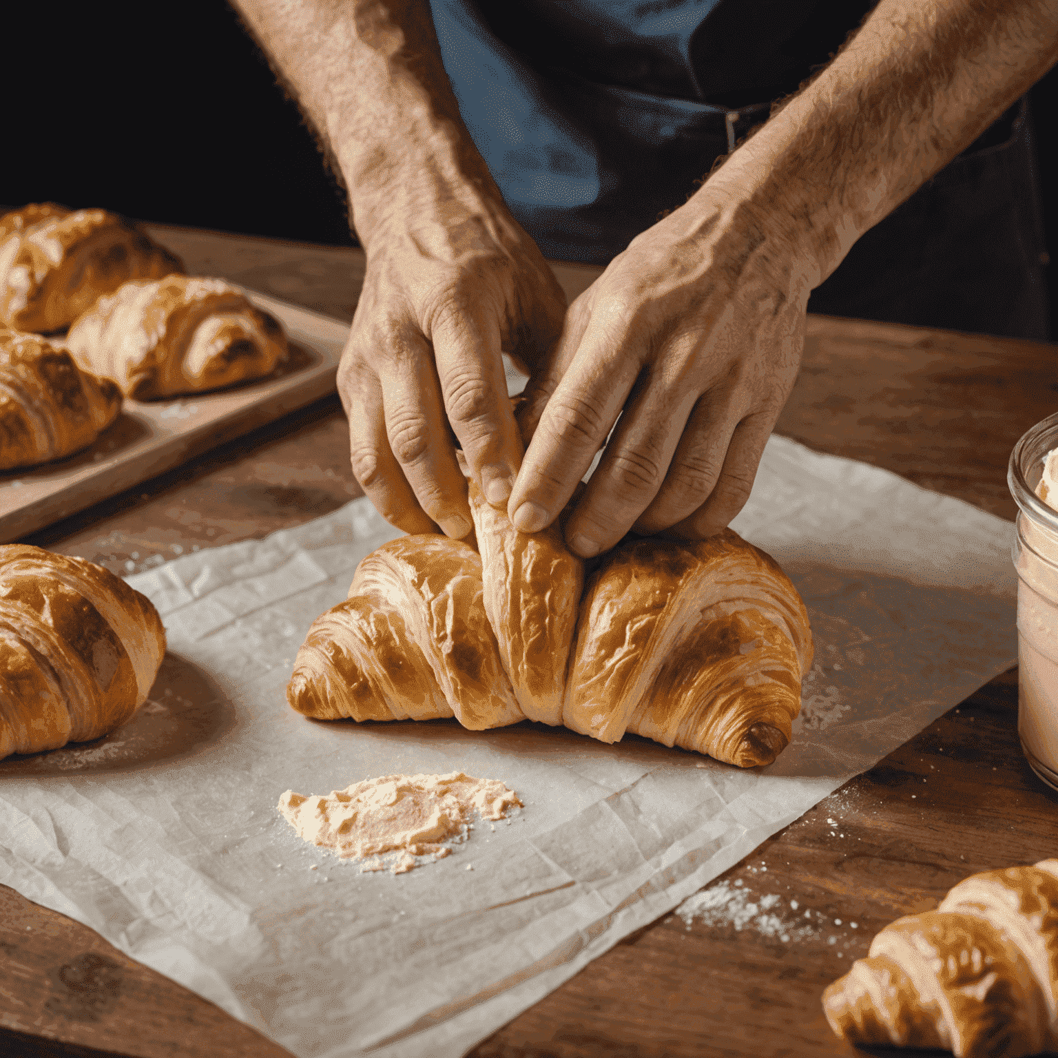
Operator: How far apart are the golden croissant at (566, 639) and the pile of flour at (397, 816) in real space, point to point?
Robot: 80 mm
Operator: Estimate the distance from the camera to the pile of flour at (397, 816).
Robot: 544 mm
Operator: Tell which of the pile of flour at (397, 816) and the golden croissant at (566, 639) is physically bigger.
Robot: The golden croissant
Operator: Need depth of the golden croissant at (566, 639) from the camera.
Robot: 571 mm
